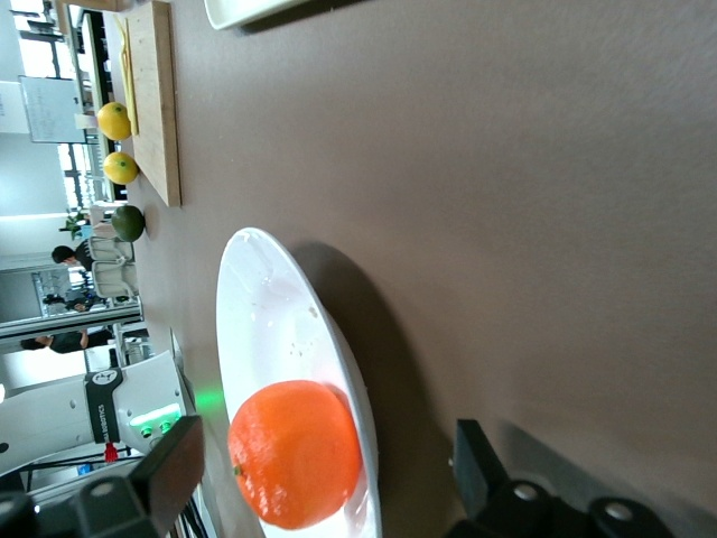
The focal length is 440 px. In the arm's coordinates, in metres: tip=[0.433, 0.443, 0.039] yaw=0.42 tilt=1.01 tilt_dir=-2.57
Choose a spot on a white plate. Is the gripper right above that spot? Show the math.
White plate: pixel (277, 335)
Where the gripper would land: (358, 418)
Error right in the image ≈ -0.126 m
Error up in the image ≈ -0.013 m (measured in the arm's xy plane; from this camera angle, the point appears above the landing spot)
Image right, in the arm's axes = (cos(yaw), sin(yaw)) = (cos(0.42), sin(0.42)) = (0.913, 0.408)
Image up, in the arm's axes = (-sin(yaw), cos(yaw)) = (-0.408, 0.913)
Move = error right × image right + error up × image up = -0.126 × (0.913, 0.408) + (-0.013) × (-0.408, 0.913) = (-0.110, -0.063) m
Goal = tip + move = (0.433, 0.443) + (-0.110, -0.063) = (0.323, 0.380) m
Distance to move = √((-0.110)² + (-0.063)²) = 0.127 m
Lined up (within 0.02 m)? 0.127 ≥ 0.02, so no
